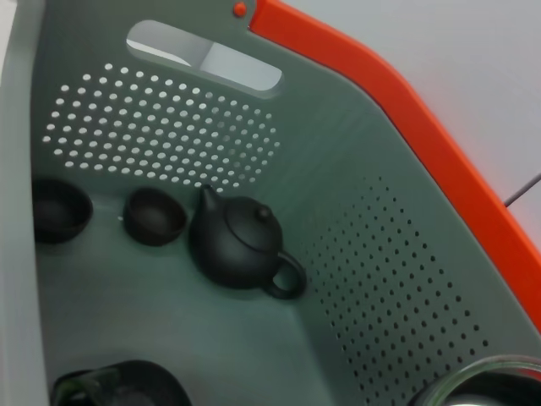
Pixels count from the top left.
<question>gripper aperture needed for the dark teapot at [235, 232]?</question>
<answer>8.8 cm</answer>
